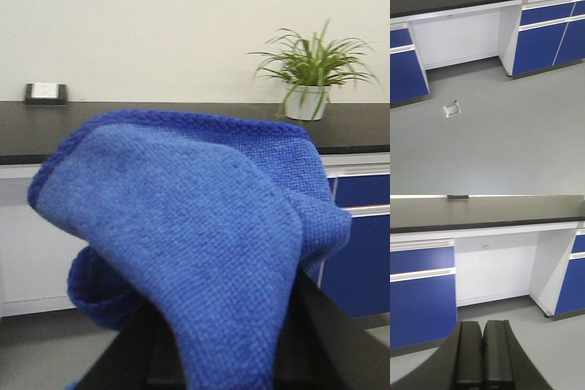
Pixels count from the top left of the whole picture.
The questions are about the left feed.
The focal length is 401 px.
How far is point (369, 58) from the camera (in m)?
1.930
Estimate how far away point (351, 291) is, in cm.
149.0
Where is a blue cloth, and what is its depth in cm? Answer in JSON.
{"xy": [187, 243], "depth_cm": 9.2}
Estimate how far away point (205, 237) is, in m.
0.093
